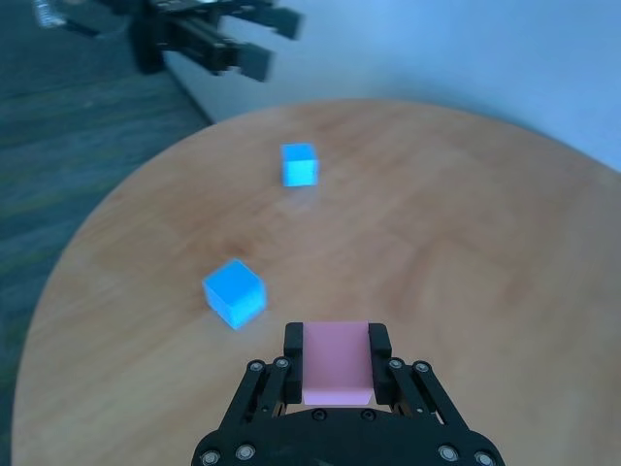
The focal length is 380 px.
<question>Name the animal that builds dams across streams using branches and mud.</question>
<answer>The beaver</answer>
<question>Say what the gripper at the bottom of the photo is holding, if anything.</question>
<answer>A pink block</answer>
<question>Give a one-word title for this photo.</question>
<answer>Blocks</answer>
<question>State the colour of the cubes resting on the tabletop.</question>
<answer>The cubes on the tabletop are blue.</answer>
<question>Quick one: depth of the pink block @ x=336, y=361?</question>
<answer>16.2 centimetres</answer>
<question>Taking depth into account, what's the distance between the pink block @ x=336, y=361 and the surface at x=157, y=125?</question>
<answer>197.9 centimetres</answer>
